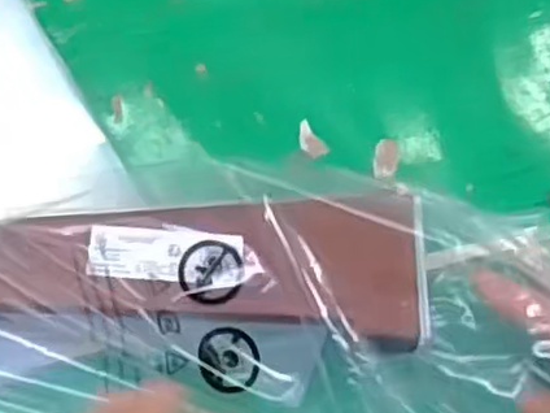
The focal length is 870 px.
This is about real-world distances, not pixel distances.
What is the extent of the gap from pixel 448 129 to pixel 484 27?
3.43 inches

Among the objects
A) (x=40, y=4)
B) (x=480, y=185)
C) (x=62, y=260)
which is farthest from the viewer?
(x=40, y=4)

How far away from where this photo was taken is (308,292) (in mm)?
433

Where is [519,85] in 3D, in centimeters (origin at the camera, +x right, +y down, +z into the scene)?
(15.5, -7.7, 56.8)

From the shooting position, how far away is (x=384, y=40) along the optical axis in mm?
589

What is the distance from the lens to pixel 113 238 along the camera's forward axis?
450mm

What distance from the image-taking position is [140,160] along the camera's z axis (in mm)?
526

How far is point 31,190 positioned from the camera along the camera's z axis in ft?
1.706

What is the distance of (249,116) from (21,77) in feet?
0.482

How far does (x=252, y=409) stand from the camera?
18.00 inches

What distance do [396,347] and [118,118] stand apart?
22.7 cm

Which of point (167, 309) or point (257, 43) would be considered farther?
point (257, 43)

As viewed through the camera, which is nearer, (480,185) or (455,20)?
(480,185)

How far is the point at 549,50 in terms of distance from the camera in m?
0.576

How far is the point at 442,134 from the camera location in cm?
54.9

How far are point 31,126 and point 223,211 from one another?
0.505 ft

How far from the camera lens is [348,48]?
1.920 ft

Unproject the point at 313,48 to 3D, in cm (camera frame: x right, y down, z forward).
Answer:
(2.5, -10.4, 58.2)

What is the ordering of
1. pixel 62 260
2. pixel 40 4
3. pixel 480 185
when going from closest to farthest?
1. pixel 62 260
2. pixel 480 185
3. pixel 40 4

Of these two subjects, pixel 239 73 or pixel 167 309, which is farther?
pixel 239 73

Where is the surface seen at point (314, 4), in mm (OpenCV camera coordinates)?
(26, -137, 596)

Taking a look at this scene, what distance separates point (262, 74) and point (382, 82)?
78 millimetres

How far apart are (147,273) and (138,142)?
0.394 feet
